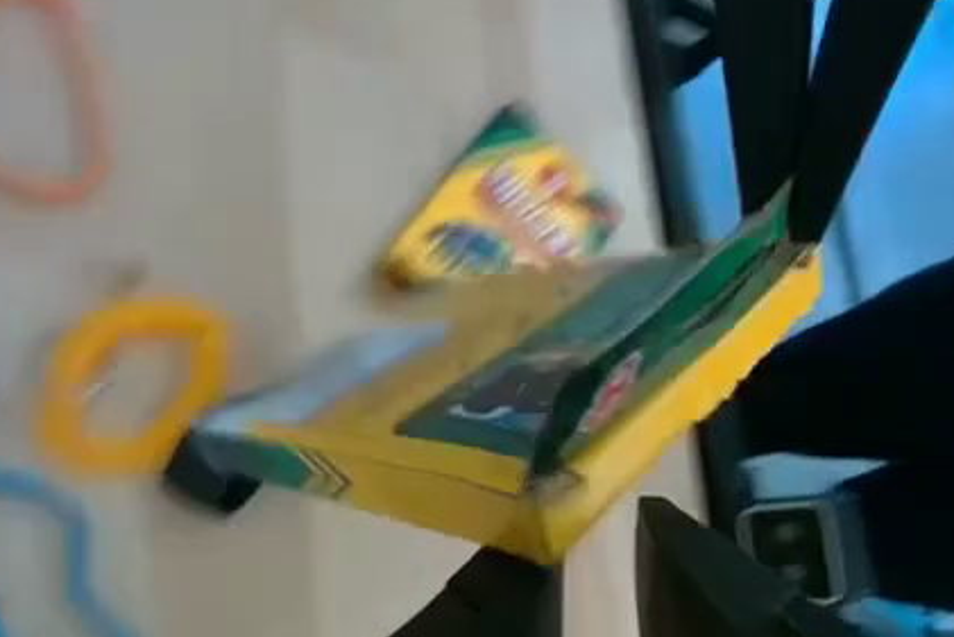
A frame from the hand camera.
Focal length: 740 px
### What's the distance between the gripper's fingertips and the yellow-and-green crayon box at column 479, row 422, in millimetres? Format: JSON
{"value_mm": 27}

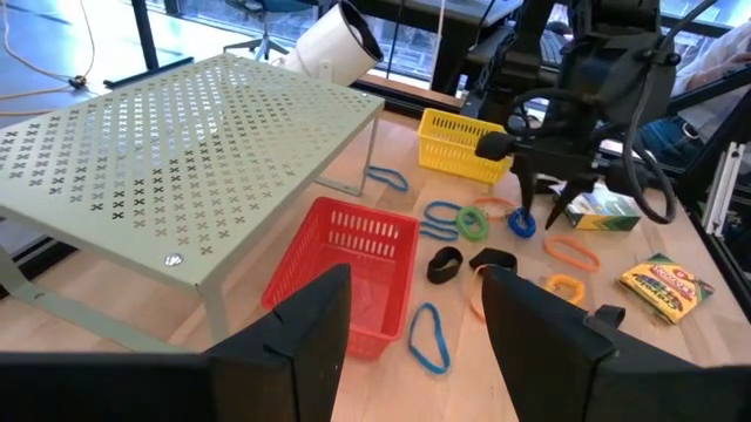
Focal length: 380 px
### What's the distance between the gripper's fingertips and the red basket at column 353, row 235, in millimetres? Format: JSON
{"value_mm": 313}

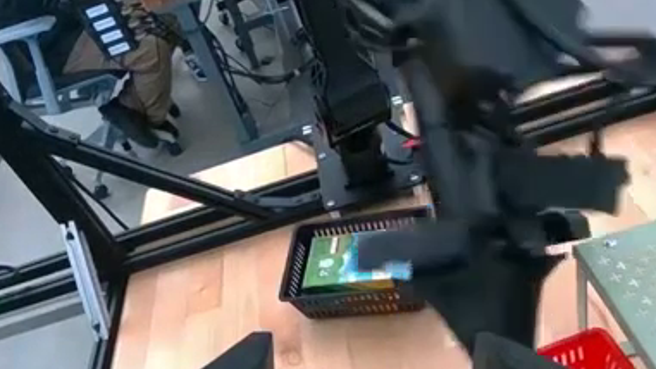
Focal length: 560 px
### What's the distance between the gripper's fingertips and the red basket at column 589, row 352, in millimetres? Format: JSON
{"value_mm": 383}

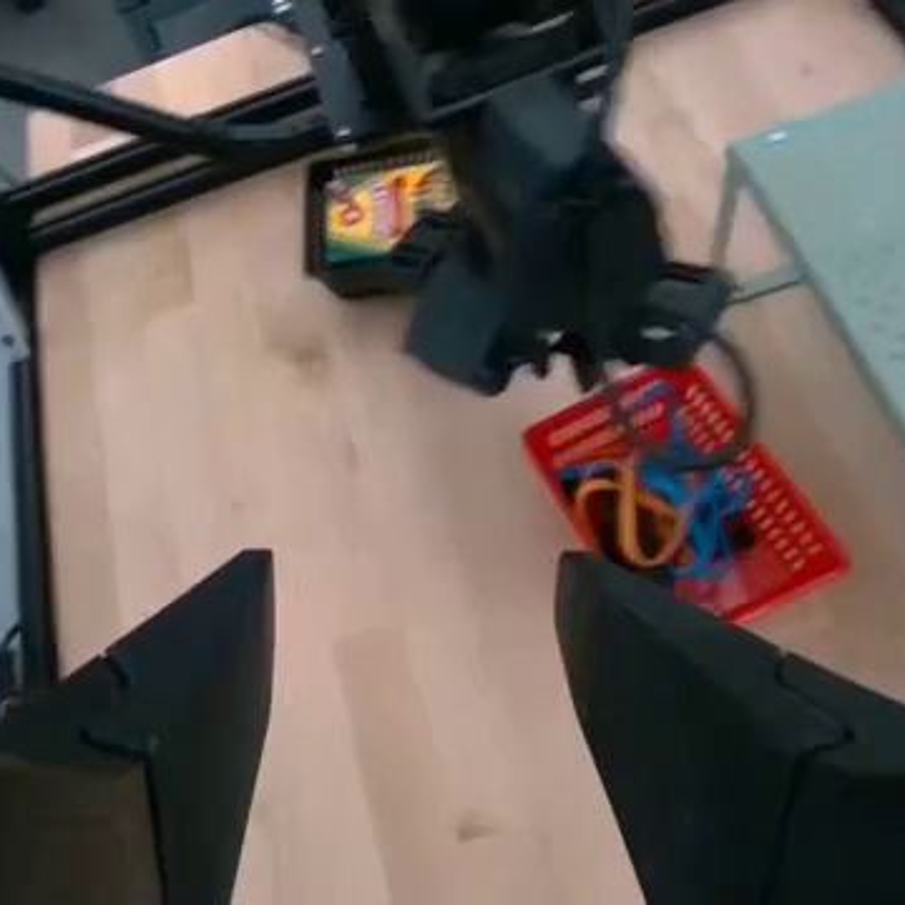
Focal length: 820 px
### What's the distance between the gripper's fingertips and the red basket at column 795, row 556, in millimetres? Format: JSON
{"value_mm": 426}

